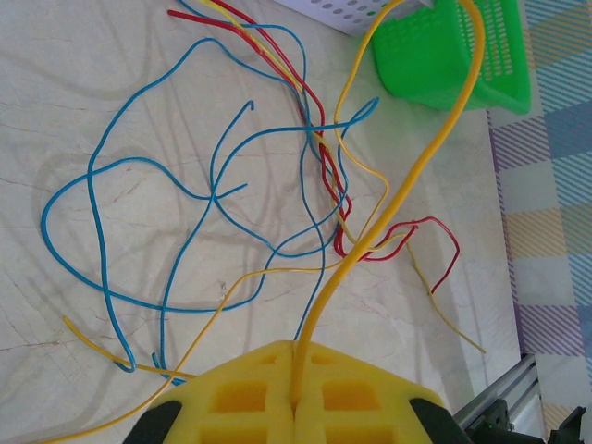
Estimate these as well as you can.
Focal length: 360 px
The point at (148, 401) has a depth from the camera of 17.9 cm.
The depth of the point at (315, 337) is 27.1 cm.
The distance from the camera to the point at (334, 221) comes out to 30.6 cm.
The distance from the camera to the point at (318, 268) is 28.3 cm.
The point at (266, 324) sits 24.1 cm from the camera.
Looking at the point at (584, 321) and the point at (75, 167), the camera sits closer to the point at (75, 167).
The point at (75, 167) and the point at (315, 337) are 19.2 cm apart.
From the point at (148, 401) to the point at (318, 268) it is 14.9 cm.
